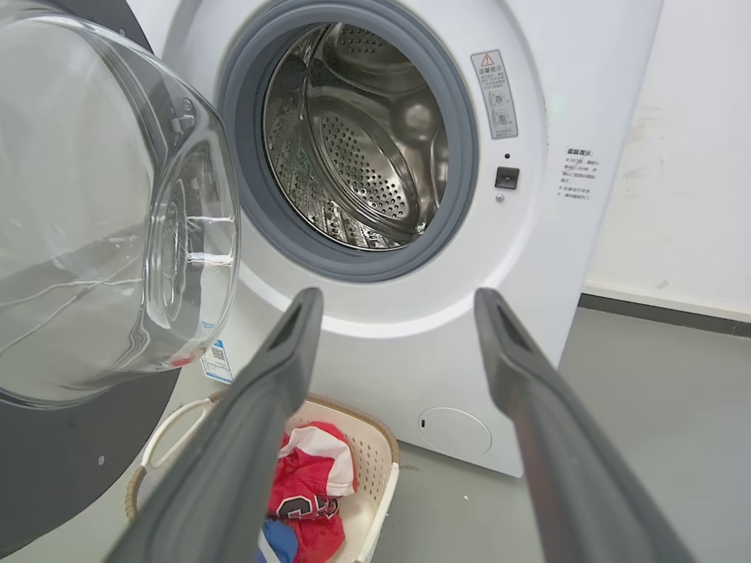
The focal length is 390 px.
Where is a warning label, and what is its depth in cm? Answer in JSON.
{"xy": [486, 61], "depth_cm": 35.9}
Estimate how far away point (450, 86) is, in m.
0.379
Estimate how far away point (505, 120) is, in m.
0.377
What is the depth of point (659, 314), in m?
0.978
